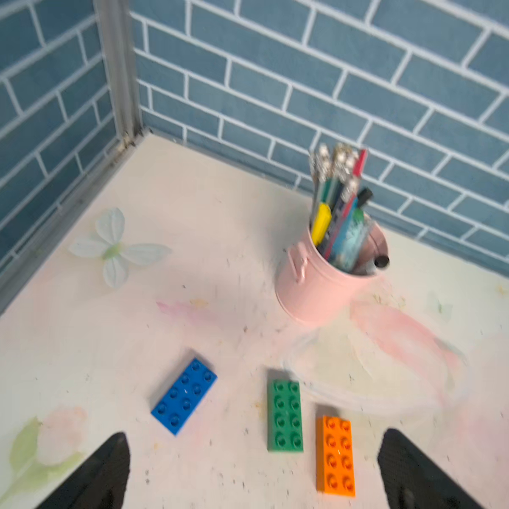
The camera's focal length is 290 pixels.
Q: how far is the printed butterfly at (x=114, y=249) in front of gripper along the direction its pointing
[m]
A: About 0.289 meters
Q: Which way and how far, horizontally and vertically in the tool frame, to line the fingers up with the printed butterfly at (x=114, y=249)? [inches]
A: 7.4 inches left and 2.3 inches down
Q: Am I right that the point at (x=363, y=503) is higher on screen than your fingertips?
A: No
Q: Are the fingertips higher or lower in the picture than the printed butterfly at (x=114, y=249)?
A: Lower
